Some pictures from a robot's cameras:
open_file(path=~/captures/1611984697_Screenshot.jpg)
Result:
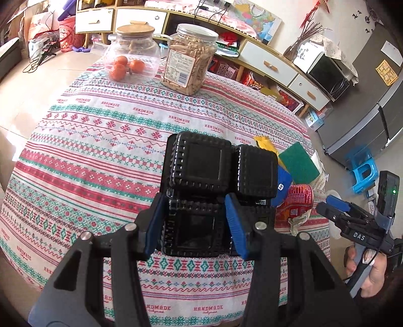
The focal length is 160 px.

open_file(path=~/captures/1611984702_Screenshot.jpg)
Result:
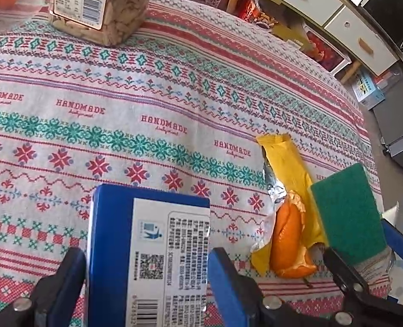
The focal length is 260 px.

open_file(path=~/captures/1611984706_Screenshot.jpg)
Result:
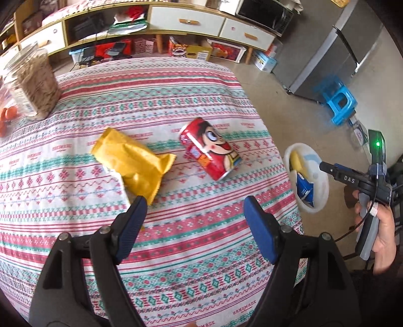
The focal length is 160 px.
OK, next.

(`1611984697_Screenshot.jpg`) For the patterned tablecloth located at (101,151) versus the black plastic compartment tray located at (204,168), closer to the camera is the black plastic compartment tray.
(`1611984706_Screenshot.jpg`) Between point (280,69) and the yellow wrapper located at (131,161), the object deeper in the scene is point (280,69).
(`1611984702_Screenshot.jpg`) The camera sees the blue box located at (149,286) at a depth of 10.1 cm.
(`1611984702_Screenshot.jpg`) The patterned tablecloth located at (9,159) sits 14.7 cm from the camera.
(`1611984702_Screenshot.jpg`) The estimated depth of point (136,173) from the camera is 18.6 cm.
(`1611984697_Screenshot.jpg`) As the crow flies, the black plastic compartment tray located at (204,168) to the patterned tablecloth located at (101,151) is 18.0 cm.
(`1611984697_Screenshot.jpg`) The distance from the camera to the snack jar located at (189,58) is 25.2 cm.
